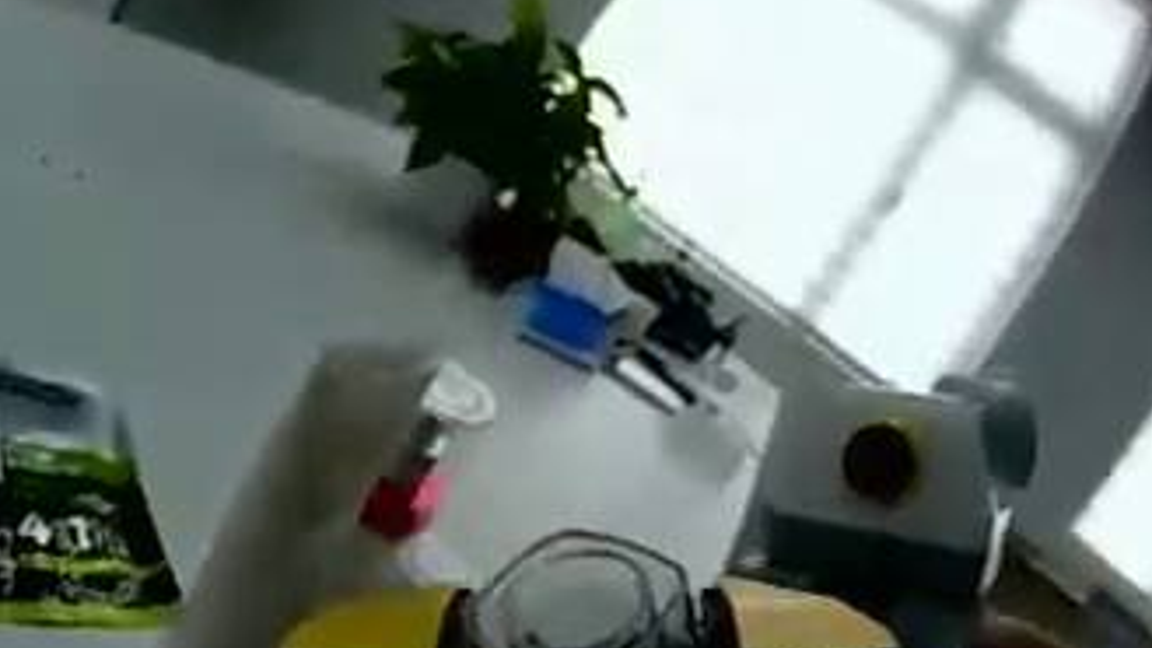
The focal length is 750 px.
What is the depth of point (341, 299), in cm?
67.2
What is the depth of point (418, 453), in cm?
22.2
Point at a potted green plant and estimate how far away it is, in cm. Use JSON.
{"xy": [498, 110], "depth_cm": 104.8}
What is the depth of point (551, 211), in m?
1.127
